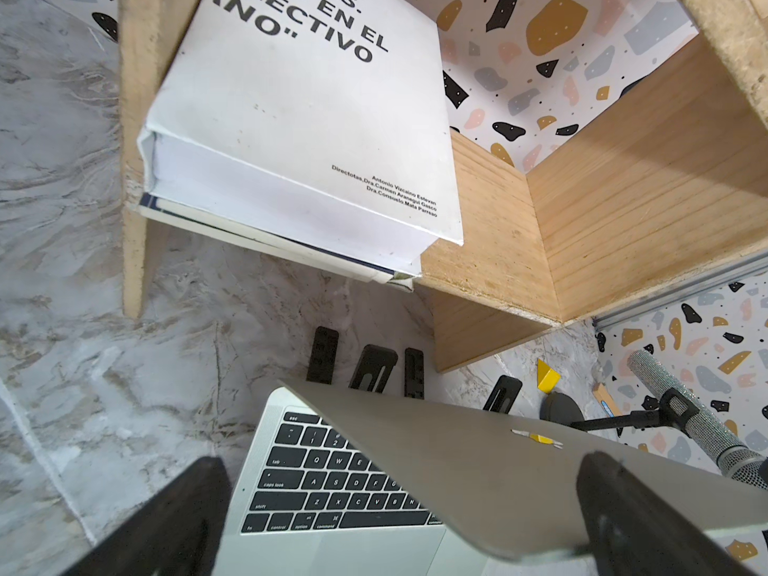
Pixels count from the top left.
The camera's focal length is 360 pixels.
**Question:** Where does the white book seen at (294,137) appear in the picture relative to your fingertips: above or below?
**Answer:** The white book seen at (294,137) appears above the fingertips in the picture.

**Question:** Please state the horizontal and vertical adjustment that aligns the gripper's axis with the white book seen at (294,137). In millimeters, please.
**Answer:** Aligning the claw with the white book seen at (294,137) in gripper coordinates takes 53 millimeters left and 66 millimeters up.

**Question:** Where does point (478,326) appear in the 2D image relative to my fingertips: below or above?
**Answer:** In the 2D image, point (478,326) is above the fingertips.

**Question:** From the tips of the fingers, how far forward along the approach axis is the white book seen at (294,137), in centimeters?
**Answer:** 11.3 centimeters more.

